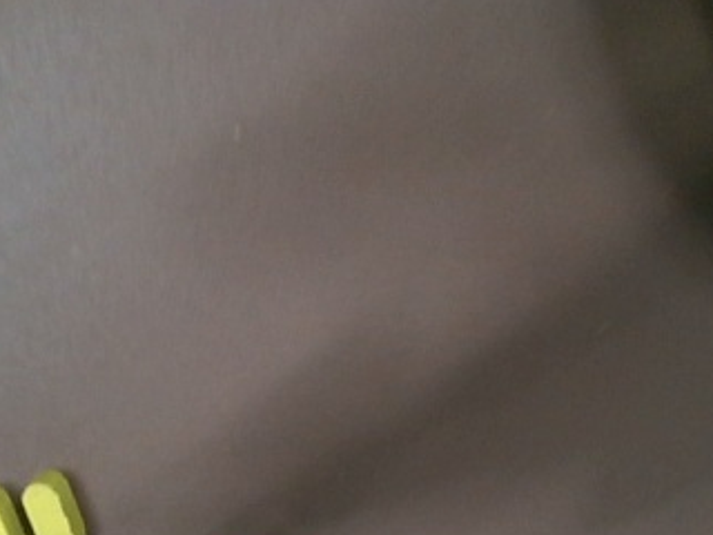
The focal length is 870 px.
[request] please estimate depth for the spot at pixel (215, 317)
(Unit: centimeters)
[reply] 19.6cm
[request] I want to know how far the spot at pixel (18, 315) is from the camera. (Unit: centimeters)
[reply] 19.4cm
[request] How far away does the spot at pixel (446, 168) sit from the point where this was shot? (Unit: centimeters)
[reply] 19.2cm
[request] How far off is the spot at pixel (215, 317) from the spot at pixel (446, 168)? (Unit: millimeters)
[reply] 62mm
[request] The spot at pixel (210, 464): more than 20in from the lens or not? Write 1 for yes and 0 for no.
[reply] 0
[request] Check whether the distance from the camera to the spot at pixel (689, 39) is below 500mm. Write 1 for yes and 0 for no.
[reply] 1
